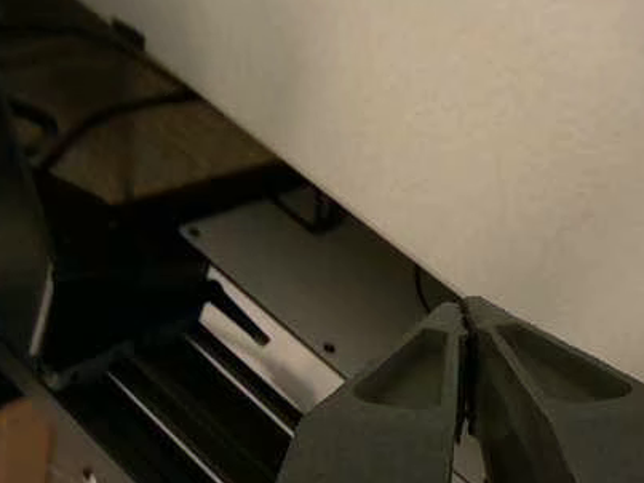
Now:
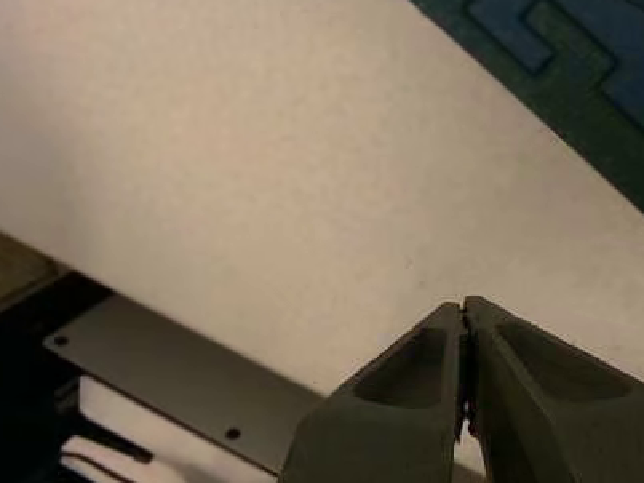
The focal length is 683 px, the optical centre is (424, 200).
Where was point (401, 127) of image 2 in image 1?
[614, 74]
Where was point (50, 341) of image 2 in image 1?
[185, 230]
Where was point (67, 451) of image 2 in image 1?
[205, 314]
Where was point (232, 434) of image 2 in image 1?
[328, 348]
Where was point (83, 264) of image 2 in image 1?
[281, 146]
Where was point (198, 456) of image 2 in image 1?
[293, 361]
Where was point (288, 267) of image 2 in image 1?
[473, 178]
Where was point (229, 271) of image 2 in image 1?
[417, 172]
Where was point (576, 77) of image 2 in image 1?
out of view
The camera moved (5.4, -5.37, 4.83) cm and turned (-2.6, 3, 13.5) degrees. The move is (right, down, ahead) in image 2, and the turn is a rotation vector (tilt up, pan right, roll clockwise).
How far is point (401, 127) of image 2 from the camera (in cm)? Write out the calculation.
In image 1: (614, 74)
Lens distortion: small
Corrected for the turn = (614, 74) rotated by (2.6, -3, -13.5) degrees = (540, 7)
Shift in x = 540 − 401 = 139 px
Pixels from centre = 540 − 424 = 116 px
Depth = (focal length × move right − pixels from centre × move ahead) / shift = (683 × 5.4 − 116 × 4.83) / 139 = (3688.2 − 560.28) / 139 = 3127.92 / 139 = 22.5 cm
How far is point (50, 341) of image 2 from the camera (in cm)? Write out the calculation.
In image 1: (185, 230)
Lens distortion: small
Corrected for the turn = (185, 230) rotated by (2.6, -3, -13.5) degrees = (155, 260)
Shift in x = 155 − 50 = 105 px
Pixels from centre = 155 − 424 = -269 px
Depth = (focal length × move right − pixels from centre × move ahead) / shift = (683 × 5.4 − (-269) × 4.83) / 105 = (3688.2 − (-1299.27)) / 105 = 4987.47 / 105 = 47.5 cm
